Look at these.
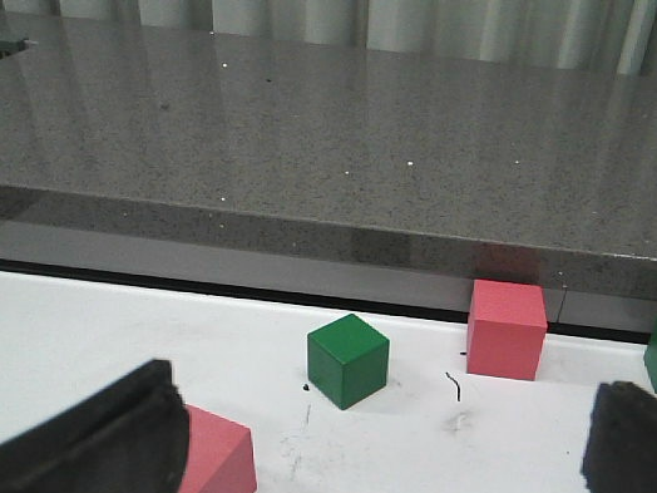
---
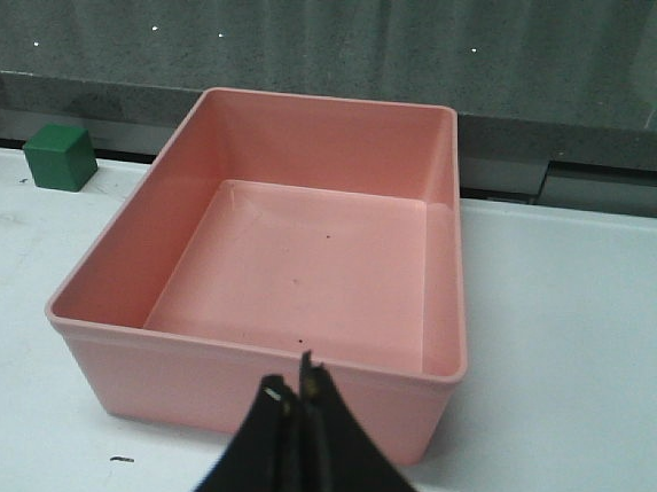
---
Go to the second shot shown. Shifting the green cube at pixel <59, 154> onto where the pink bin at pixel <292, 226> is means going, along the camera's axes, 23.3 centimeters to the right, 7.4 centimeters down and 2.5 centimeters back.
